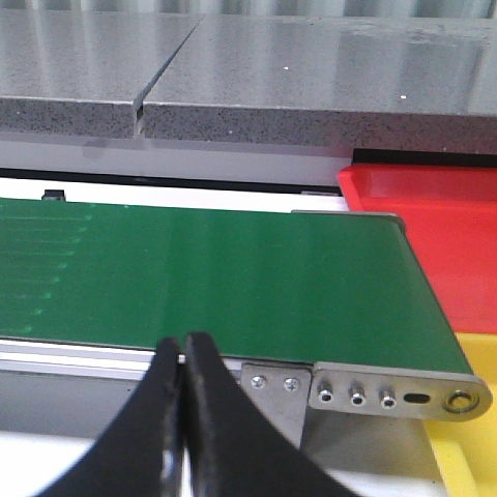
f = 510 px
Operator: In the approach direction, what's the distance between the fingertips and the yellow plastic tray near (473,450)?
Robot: 0.130 metres.
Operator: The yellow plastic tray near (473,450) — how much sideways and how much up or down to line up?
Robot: 0.161 metres to the right, then 0.142 metres down.
